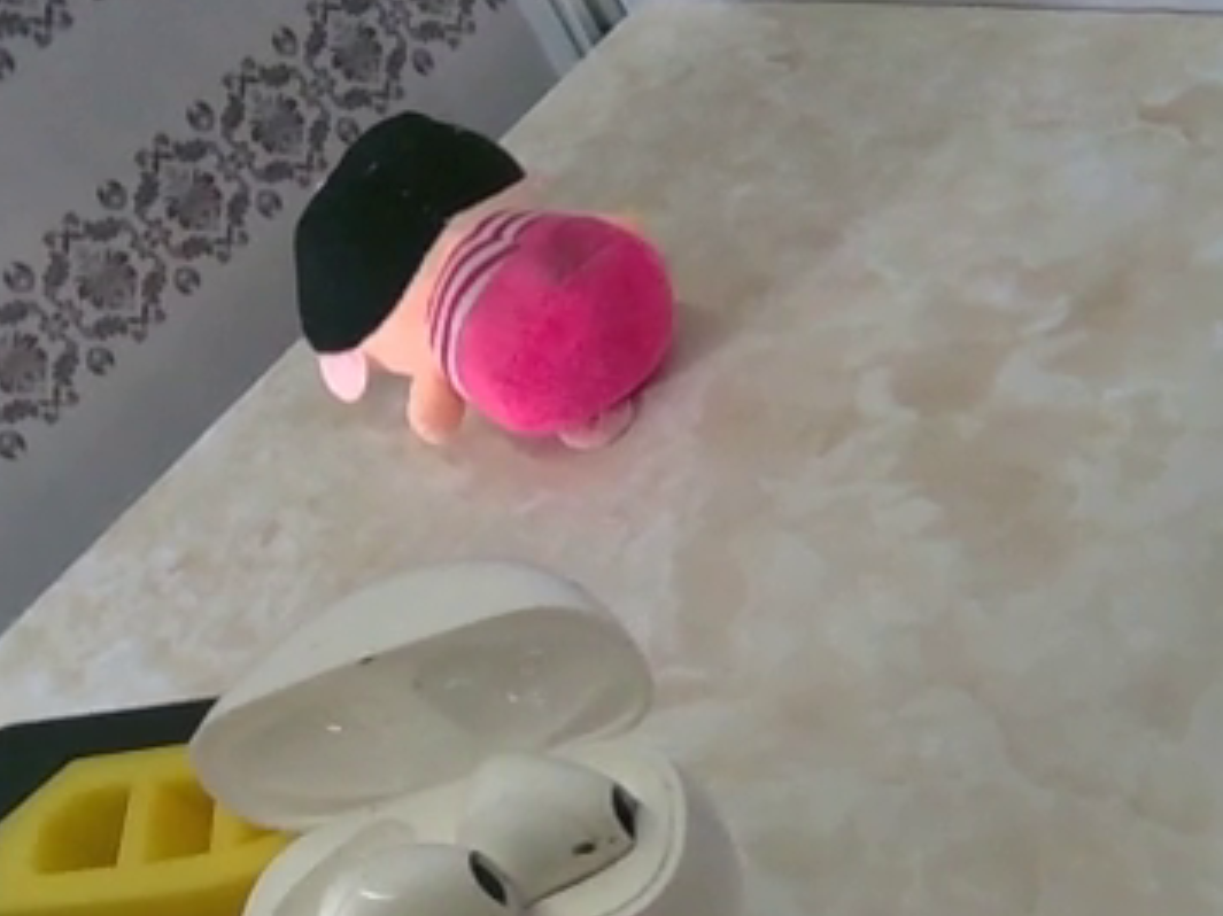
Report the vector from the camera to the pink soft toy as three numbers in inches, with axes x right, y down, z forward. (-1.9, -3.0, 19.5)
